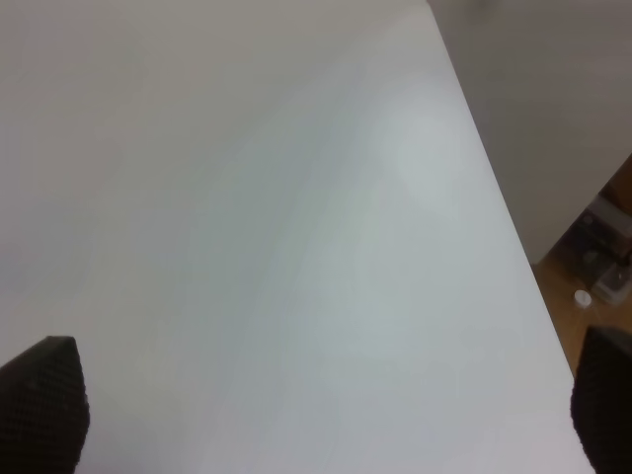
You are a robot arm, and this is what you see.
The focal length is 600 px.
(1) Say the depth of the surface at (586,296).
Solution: 62.7 in.
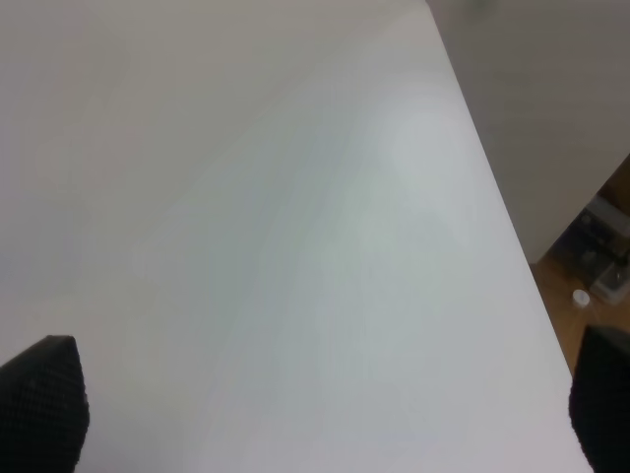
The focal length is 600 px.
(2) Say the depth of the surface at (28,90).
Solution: 17.4 in.
